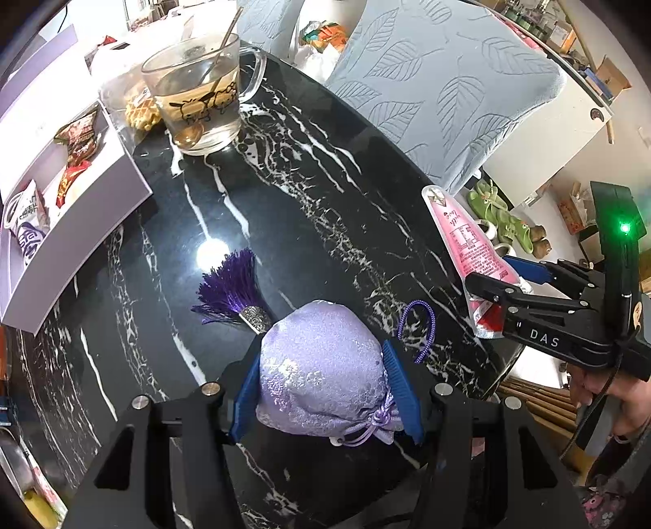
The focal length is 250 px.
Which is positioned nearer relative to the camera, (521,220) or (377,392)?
(377,392)

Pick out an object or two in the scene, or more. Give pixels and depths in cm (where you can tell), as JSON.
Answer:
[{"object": "lilac sachet", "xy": [321, 369], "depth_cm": 9.3}, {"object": "white box", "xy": [93, 220]}, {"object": "glass mug", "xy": [199, 101]}]

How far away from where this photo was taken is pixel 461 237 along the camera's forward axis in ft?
0.642

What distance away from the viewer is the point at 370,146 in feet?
0.769

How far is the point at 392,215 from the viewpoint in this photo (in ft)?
0.679

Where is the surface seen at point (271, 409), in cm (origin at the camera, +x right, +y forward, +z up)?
(-2.2, 9.1, -5.5)

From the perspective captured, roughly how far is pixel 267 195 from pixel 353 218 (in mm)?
75

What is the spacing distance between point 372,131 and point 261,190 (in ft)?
0.486

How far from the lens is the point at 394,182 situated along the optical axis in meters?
0.221

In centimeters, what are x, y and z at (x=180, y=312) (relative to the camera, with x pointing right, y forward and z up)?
(-10.5, 16.0, -2.7)

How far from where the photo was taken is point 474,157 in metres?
0.342

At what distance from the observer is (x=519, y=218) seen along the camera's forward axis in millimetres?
1231

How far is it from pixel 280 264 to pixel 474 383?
18.5 cm

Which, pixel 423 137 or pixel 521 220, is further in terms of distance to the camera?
pixel 521 220

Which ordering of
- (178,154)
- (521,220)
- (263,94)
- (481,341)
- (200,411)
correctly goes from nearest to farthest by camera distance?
1. (200,411)
2. (481,341)
3. (178,154)
4. (263,94)
5. (521,220)

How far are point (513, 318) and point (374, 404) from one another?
0.328ft

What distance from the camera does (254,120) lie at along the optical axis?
0.231 meters

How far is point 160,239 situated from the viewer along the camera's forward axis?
17.6 centimetres
